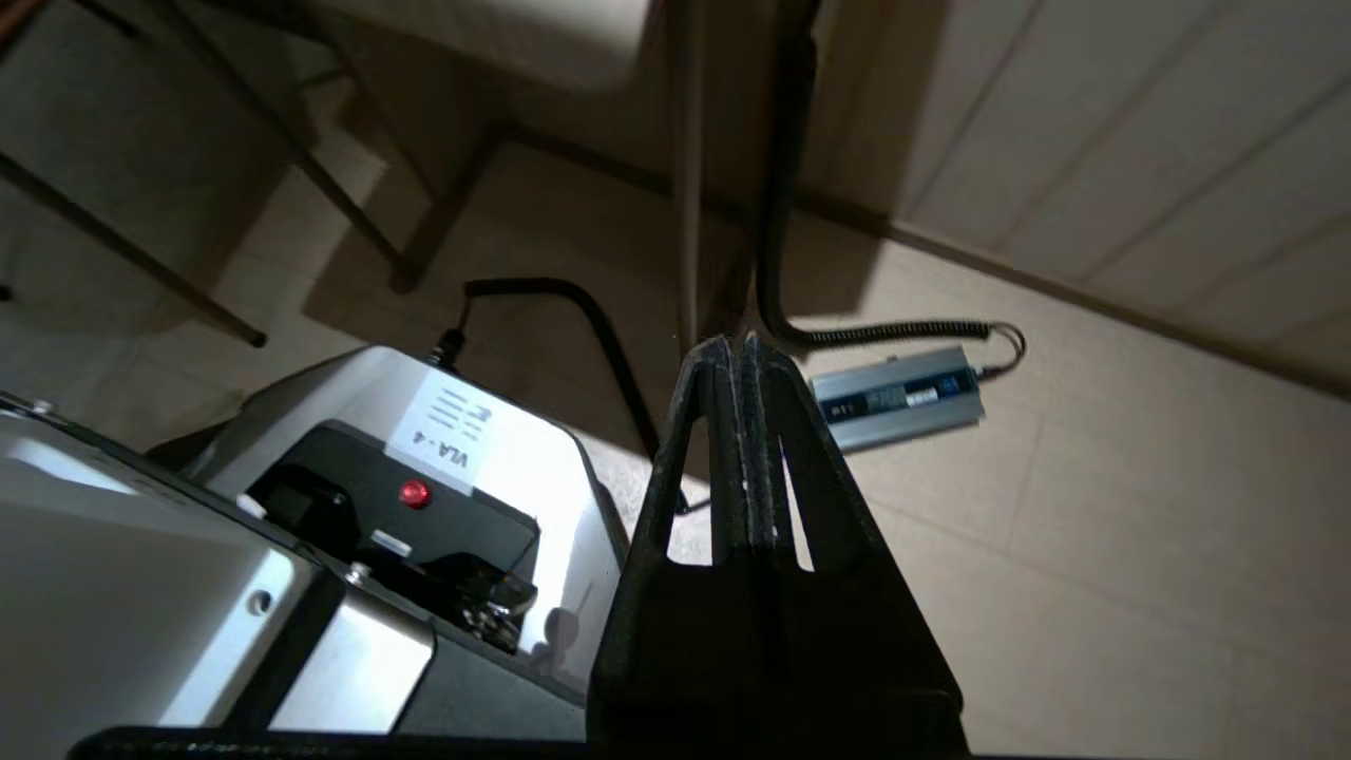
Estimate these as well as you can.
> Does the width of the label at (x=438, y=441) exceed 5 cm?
Yep.
